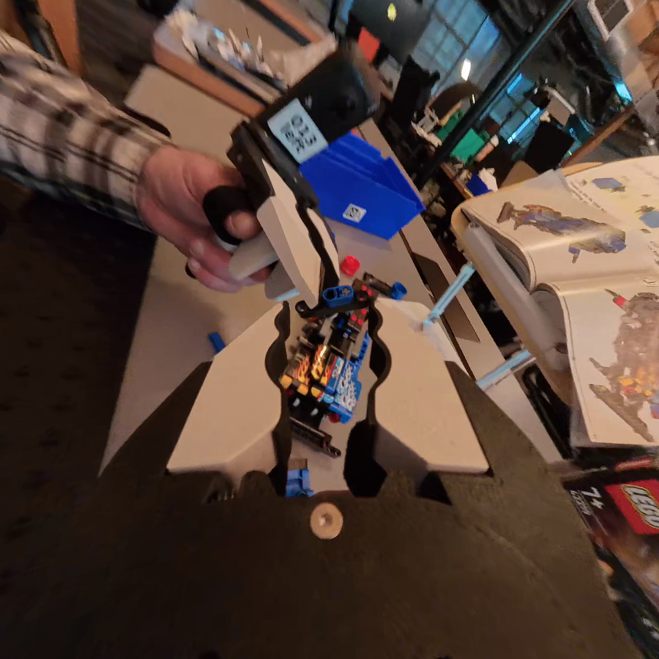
The camera sees the model at column 326, row 371 at a depth of 24.8 centimetres.
Between the blue bin at column 360, row 192 and the open booklet at column 588, row 271, the one more in the foreground is the open booklet.
Of the table at column 171, row 331 and the beam at column 321, row 309, the more remote from the camera is the table.
